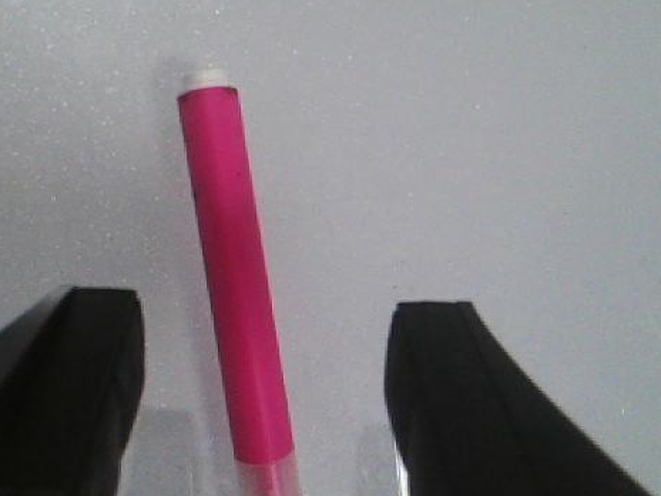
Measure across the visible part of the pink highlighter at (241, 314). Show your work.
Physical size ≈ 1.4 cm
Edge pixels: (214, 319), (270, 310)
Size in pixels = √((270 - 214)² + (319 - 310)²) = 57 px
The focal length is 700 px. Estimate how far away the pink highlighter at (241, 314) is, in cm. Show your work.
Distance = focal length · physical size / size in pixels = 700 · 1.4 / 57 = 17.2 cm
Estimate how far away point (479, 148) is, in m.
0.199
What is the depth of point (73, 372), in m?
0.091
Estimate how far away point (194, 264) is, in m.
0.184
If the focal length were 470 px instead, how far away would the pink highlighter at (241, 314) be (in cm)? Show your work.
Distance = focal length · physical size / size in pixels = 470 · 1.4 / 57 = 11.5 cm
